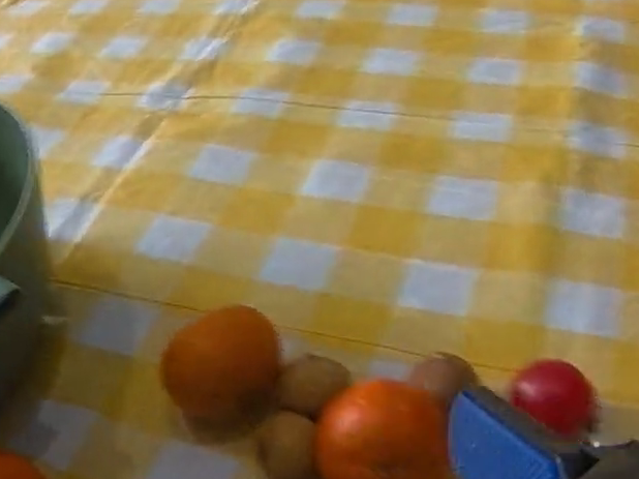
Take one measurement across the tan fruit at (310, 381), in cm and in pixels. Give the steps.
Actual size ≈ 2.3 cm
Opposite edges: (284, 408), (332, 360)
Apparent size = √((332 - 284)² + (408 - 360)²) = 68 px
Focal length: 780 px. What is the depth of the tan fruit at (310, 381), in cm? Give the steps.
Depth = focal length · actual size / apparent size = 780 · 2.3 / 68 = 26.4 cm
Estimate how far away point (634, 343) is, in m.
0.266
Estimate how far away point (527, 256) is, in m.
0.312
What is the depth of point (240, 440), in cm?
27.6
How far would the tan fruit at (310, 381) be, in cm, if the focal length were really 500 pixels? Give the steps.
Depth = focal length · actual size / apparent size = 500 · 2.3 / 68 = 16.9 cm
